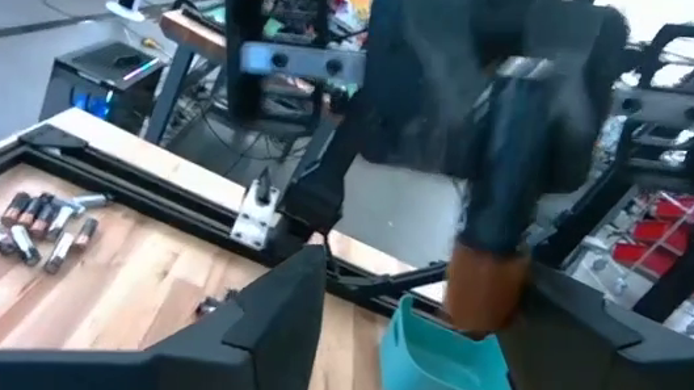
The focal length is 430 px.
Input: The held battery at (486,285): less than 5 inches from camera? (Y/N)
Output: Y
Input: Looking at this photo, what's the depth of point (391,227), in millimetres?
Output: Roughly 2968 millimetres from the viewpoint.
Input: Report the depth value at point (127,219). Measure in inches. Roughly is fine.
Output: The depth is 23 inches.
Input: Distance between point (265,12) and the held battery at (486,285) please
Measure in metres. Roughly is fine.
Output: 0.13 metres
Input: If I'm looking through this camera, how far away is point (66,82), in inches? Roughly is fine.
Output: It's roughly 62 inches from the lens.
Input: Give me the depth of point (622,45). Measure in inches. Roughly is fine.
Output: The depth is 5 inches.
